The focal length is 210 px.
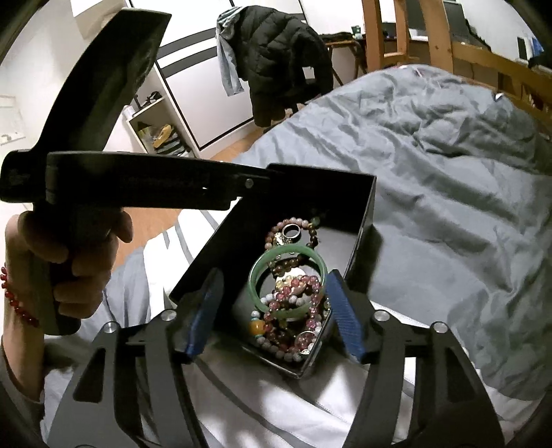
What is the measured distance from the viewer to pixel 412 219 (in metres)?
0.193

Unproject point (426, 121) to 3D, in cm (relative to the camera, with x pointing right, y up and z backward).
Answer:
(24.4, 16.4, -25.5)

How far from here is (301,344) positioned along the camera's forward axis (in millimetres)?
154

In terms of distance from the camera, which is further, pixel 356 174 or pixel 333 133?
pixel 333 133

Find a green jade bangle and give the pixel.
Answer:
(253,279)

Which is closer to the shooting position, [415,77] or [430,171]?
[430,171]

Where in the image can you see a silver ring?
(292, 230)

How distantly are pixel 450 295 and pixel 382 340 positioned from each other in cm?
13.0

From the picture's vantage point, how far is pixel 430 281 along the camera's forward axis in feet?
0.481

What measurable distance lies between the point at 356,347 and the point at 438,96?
38.6 centimetres

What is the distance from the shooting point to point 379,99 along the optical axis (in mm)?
327

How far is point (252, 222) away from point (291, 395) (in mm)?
169

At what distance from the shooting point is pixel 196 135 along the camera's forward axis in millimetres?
1719

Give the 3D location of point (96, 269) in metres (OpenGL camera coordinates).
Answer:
(-0.109, -0.029, -0.093)

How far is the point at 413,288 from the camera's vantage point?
14.9 cm

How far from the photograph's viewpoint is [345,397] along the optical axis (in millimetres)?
113

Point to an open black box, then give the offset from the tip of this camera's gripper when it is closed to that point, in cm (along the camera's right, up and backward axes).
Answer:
(324, 186), offset (5.0, 7.4, -8.9)

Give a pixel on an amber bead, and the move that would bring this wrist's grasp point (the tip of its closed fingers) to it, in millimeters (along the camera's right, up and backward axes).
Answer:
[257, 326], offset (-18, -56, -44)

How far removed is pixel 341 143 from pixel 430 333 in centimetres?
29.8

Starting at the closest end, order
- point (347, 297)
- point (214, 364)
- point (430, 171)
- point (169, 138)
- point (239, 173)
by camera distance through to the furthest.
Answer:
point (347, 297)
point (239, 173)
point (214, 364)
point (430, 171)
point (169, 138)

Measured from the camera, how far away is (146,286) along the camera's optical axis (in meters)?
0.244
